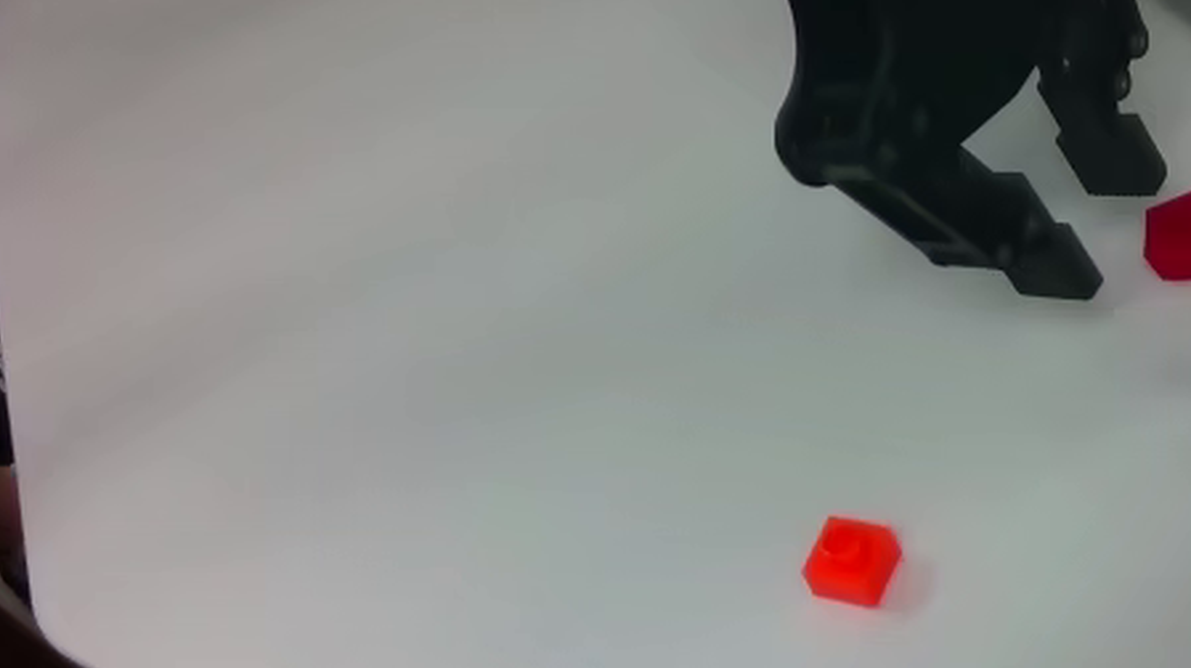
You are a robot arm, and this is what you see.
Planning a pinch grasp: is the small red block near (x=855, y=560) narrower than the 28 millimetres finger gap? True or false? True
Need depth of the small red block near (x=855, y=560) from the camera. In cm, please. 34.3
